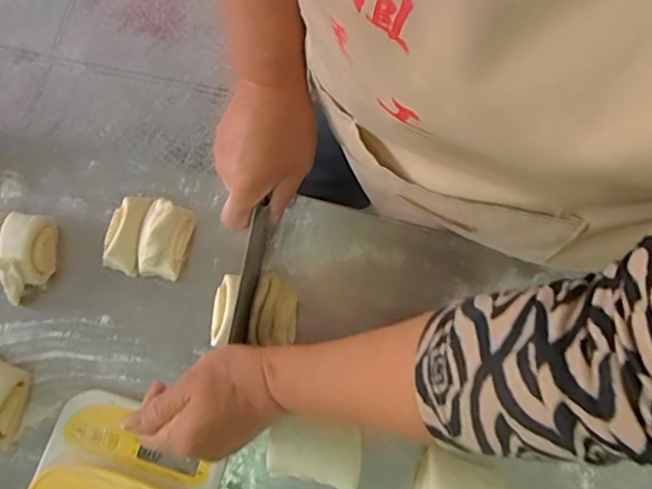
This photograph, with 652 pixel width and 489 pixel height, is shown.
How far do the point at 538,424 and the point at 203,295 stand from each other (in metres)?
0.34

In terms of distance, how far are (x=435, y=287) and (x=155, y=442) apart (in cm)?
27.9

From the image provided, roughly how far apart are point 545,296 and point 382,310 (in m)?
0.25

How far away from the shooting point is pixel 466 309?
1.006 feet

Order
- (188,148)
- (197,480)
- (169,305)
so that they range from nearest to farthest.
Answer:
(197,480) → (169,305) → (188,148)

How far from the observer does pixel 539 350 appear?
25.5 centimetres

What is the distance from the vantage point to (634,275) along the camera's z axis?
230 millimetres

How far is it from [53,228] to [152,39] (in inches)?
43.33

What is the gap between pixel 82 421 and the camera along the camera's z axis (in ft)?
1.53

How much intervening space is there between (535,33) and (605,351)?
140 mm

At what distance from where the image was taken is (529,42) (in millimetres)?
157

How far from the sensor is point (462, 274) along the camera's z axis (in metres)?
0.53

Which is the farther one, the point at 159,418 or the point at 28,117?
the point at 28,117

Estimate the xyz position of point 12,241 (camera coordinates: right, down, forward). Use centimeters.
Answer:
(-27.7, -0.2, 47.9)

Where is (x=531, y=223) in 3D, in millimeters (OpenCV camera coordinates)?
(141, -14, 390)

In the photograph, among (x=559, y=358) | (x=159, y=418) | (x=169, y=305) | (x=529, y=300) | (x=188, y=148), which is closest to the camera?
(x=559, y=358)

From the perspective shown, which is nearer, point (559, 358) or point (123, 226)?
point (559, 358)

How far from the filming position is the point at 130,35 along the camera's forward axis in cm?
145.6

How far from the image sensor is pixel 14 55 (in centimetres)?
143.6

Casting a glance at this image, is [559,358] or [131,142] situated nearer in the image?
[559,358]

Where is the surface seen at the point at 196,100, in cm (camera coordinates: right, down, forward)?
(-33.7, -37.3, 142.4)

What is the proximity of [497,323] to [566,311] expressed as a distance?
34mm

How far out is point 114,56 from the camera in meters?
1.44
